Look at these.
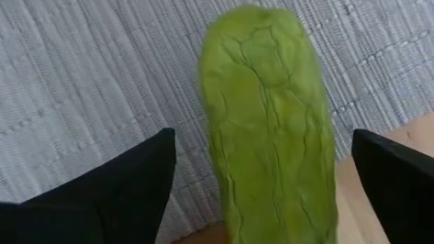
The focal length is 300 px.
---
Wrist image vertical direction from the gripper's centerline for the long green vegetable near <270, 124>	up
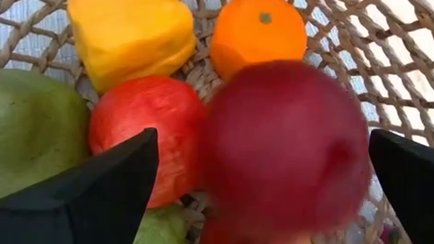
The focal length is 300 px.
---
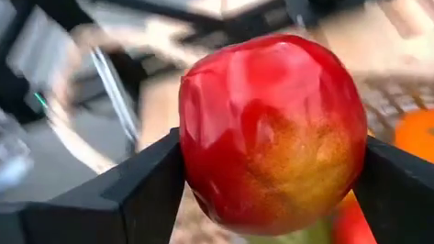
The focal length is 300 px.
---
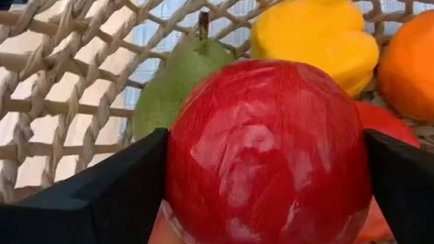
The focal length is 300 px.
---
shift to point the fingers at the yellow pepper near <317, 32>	right by 3.4 centimeters; up by 2.6 centimeters
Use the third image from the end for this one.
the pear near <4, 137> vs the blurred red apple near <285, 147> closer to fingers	the blurred red apple
